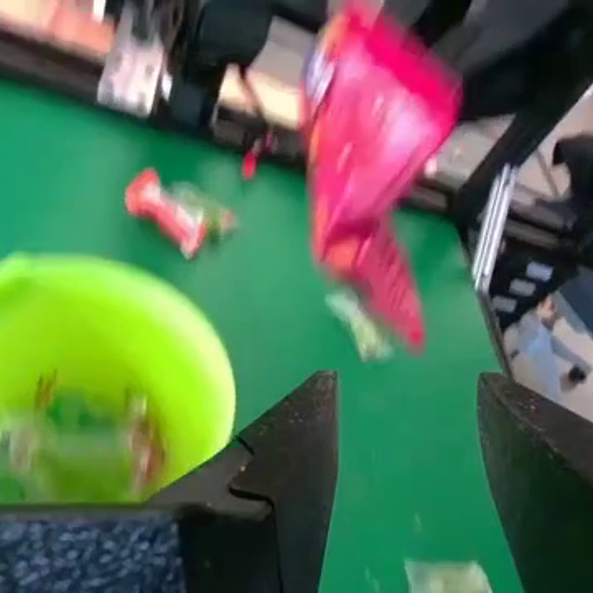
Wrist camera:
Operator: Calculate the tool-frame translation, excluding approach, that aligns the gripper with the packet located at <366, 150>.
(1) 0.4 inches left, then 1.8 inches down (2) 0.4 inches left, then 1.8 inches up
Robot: (2) 0.4 inches left, then 1.8 inches up
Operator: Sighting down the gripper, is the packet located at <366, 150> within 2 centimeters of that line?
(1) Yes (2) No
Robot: (2) No
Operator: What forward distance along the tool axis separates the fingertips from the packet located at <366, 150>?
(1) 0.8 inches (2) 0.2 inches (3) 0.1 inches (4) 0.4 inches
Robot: (1) 0.8 inches
